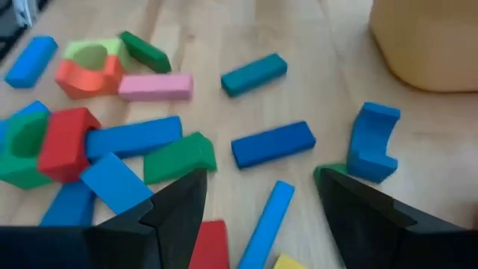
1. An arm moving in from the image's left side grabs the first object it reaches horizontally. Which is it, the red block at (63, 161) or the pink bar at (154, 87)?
The red block
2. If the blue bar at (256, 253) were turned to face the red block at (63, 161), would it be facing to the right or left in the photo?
Left
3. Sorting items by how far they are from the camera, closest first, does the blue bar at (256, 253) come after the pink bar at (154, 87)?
No
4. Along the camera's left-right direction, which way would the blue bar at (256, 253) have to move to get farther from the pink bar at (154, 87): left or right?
Right
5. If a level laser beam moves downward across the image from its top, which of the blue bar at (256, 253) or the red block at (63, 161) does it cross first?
The red block
